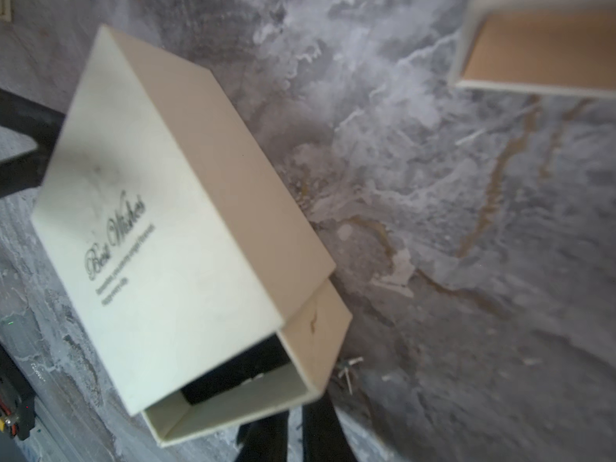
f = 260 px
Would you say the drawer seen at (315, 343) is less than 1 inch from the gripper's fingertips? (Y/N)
N.
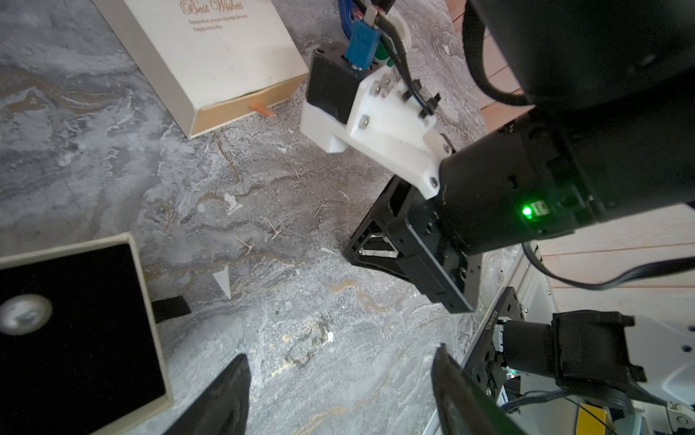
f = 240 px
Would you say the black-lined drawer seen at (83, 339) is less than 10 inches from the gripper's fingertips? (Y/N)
Y.
